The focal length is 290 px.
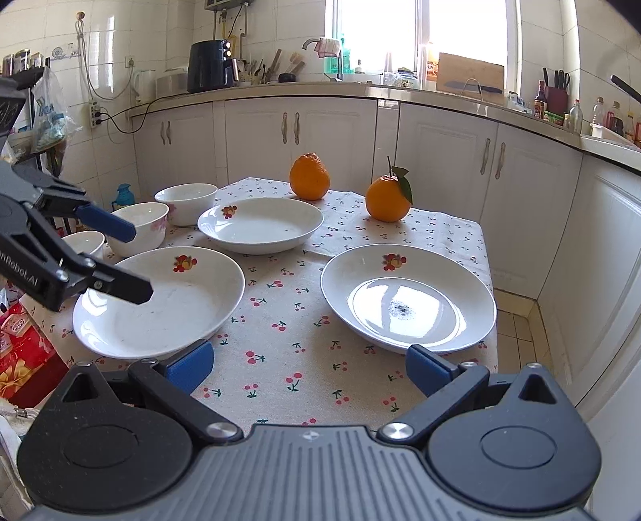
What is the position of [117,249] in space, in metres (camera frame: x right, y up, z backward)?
(-0.264, 0.035, -0.349)

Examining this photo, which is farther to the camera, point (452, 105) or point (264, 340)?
point (452, 105)

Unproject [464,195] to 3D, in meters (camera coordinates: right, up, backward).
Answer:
(0.594, 0.305, -1.010)

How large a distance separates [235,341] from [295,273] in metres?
0.127

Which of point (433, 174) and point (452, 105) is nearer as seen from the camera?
point (452, 105)

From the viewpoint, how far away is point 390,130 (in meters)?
1.019

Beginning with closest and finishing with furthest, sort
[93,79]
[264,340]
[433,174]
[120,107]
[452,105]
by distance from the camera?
[264,340], [452,105], [433,174], [93,79], [120,107]

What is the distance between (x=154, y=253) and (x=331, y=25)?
174.3 centimetres

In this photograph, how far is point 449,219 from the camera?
53.9cm

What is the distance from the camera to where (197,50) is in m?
1.140

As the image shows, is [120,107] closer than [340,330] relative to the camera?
No

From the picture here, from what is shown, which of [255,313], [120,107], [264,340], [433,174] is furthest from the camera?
[120,107]

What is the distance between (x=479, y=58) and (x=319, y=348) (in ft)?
5.633

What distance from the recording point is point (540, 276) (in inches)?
38.97

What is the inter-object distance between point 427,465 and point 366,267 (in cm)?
30.7

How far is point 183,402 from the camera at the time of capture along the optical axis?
0.066 metres

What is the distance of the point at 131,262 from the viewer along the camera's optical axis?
30.8cm

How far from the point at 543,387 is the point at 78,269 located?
203mm

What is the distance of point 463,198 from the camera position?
1.018m

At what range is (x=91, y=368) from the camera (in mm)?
74

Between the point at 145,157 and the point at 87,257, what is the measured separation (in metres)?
1.946

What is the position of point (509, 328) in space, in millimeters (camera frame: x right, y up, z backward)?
(841, -223, -1046)

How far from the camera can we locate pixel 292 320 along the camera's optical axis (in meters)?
0.285
